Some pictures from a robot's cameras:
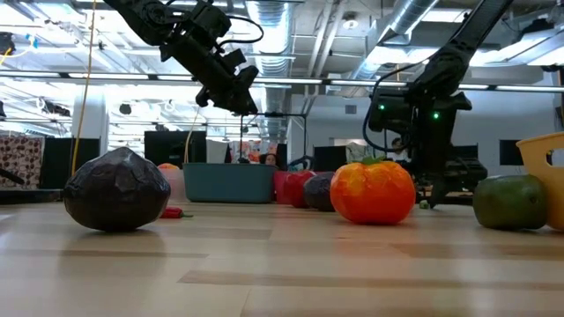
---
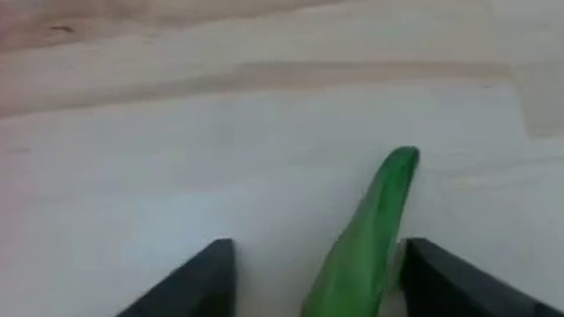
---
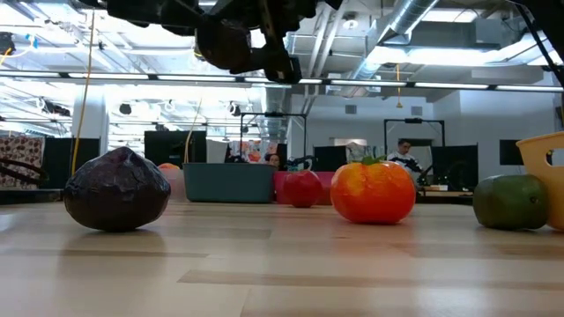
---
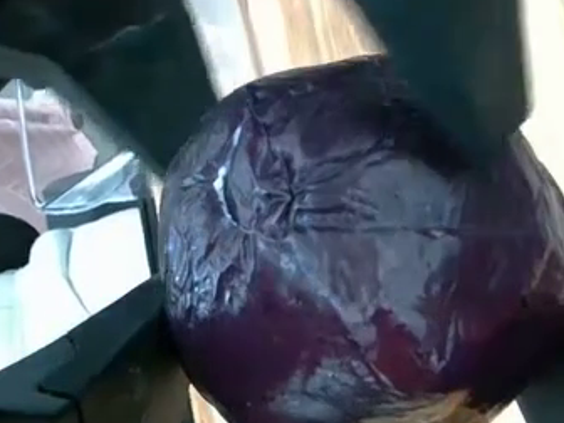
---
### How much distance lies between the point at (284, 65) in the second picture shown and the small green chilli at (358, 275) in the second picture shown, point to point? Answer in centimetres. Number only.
5.5

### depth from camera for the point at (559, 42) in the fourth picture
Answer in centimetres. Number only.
25.0

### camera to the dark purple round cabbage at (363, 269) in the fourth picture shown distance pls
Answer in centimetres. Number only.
6.3

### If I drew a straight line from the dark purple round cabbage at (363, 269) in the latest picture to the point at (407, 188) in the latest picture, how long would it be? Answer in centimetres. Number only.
1.1

